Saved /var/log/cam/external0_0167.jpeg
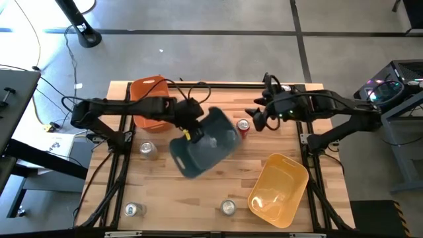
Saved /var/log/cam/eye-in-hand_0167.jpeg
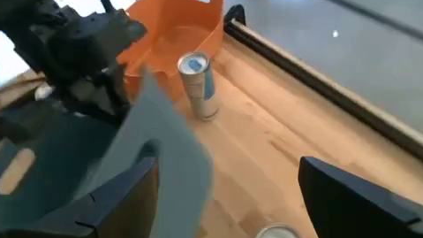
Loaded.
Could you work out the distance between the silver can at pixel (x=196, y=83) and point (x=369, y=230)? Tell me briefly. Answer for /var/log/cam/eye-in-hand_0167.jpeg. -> 41.6 centimetres
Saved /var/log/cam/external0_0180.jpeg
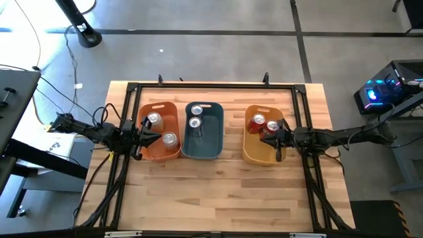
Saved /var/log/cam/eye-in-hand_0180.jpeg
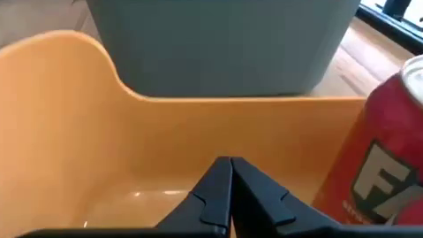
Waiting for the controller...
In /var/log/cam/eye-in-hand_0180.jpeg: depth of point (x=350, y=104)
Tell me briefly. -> About 18.6 centimetres.
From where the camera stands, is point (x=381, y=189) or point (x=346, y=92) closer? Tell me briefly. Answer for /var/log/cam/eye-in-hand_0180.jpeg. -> point (x=381, y=189)
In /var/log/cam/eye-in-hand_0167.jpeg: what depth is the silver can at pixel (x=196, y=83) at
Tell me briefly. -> About 47.1 centimetres from the camera.
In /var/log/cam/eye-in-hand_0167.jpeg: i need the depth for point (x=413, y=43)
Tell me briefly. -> Maybe 168.3 centimetres.
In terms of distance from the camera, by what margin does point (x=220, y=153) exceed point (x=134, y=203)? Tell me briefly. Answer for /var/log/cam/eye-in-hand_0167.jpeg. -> by 43.8 centimetres
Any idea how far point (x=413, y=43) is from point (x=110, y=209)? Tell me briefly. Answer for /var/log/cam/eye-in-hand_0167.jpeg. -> About 206.7 centimetres, straight-line.
